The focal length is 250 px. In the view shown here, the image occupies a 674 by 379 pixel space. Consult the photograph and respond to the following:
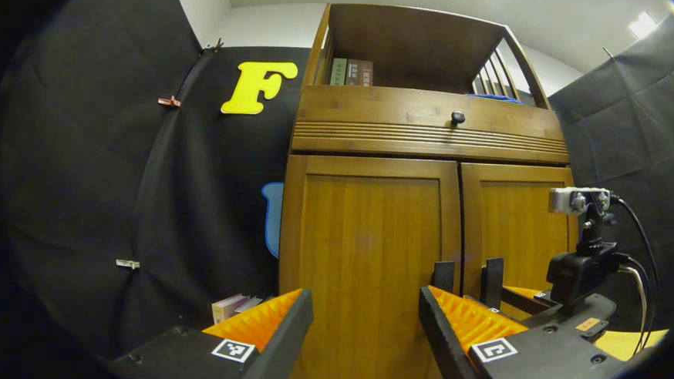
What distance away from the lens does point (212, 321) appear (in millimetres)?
727

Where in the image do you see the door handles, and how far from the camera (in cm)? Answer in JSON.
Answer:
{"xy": [444, 275], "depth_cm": 30.8}

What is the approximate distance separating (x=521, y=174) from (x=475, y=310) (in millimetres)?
390

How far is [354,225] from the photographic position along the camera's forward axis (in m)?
0.374

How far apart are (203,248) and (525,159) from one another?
0.988 metres

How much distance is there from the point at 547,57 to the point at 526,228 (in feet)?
7.998

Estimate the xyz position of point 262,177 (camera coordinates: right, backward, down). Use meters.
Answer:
(-0.267, -0.854, -0.045)

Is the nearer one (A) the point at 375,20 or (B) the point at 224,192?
(A) the point at 375,20

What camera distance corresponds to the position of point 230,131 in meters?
0.874

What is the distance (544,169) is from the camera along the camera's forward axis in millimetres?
361

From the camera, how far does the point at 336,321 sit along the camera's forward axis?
343mm

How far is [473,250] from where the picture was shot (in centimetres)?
34.6

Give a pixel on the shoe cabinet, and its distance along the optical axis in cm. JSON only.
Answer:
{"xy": [429, 123], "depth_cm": 40.0}

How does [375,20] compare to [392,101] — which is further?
[375,20]

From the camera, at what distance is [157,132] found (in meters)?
0.780

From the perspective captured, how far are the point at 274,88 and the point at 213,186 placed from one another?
51.5 cm

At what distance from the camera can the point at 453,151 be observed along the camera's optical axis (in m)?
0.383

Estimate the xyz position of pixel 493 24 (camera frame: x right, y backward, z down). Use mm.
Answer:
(489, -501, -604)
